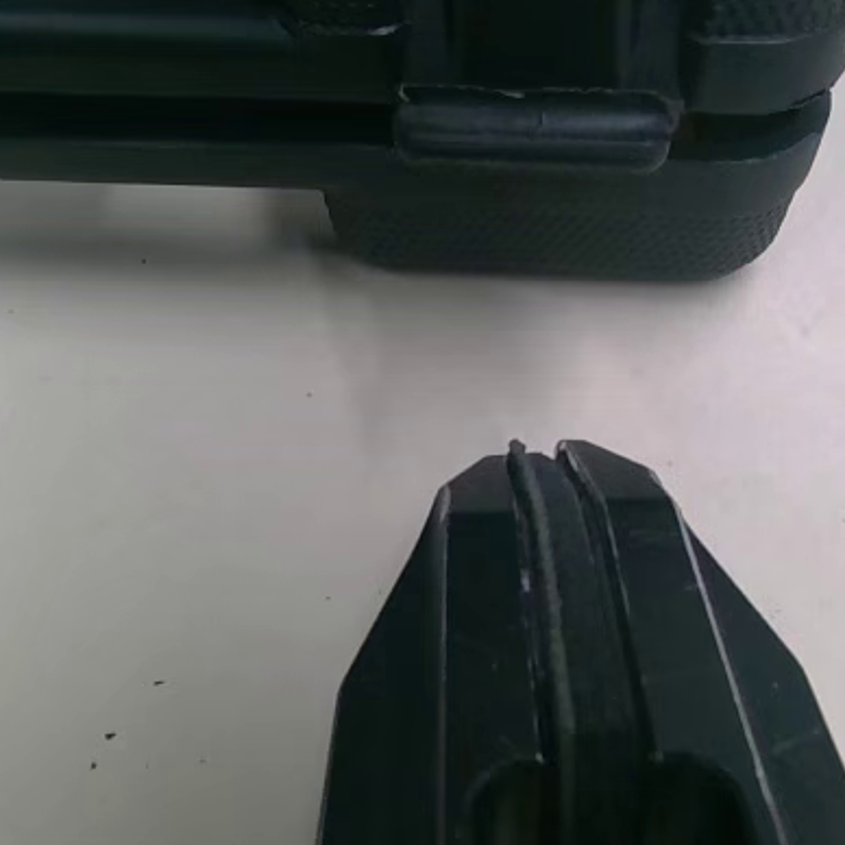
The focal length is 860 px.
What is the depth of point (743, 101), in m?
0.089
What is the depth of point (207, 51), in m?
0.087
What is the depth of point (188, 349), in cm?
12.3
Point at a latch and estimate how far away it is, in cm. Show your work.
Location: (534, 120)
Endpoints: (409, 43), (674, 54)
Span in the image = √((674 - 409)² + (54 - 43)²) = 265 px
Physical span ≈ 2.7 cm
Distance = focal length × physical span / span in the image = 860 × 2.7 / 265 = 8.8 cm
